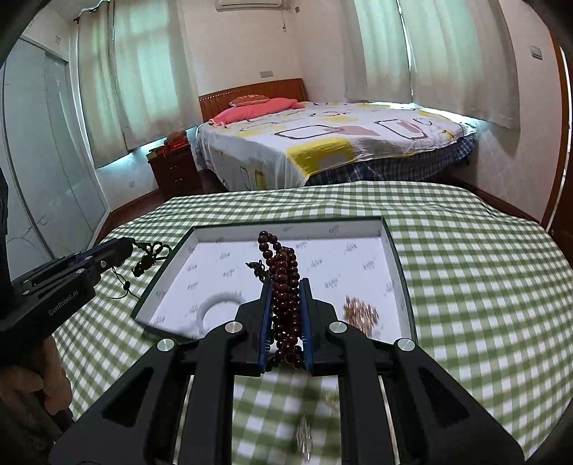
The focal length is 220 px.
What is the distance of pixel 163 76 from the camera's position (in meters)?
1.655

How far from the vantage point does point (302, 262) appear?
30.9cm

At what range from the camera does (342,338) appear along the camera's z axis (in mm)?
67

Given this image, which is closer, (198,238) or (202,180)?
(198,238)

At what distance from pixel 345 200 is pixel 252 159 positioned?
458mm

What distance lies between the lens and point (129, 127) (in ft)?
5.532

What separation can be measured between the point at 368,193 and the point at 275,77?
8.649 ft

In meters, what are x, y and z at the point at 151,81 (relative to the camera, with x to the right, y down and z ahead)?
(-1.448, -1.604, 1.620)

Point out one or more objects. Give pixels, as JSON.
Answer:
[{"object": "white bangle", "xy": [218, 304]}, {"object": "knotted tassel", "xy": [256, 267]}]

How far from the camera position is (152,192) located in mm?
2221

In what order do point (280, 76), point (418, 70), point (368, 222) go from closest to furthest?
point (368, 222), point (418, 70), point (280, 76)

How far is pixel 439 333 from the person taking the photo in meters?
0.179

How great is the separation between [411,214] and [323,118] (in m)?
0.923

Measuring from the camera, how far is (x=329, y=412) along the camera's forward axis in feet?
0.472

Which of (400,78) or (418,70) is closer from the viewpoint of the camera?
(418,70)

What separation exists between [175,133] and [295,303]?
2.347 metres

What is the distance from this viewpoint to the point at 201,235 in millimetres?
388

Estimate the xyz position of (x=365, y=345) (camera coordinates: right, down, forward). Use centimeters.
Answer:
(2.6, 3.8, 6.3)
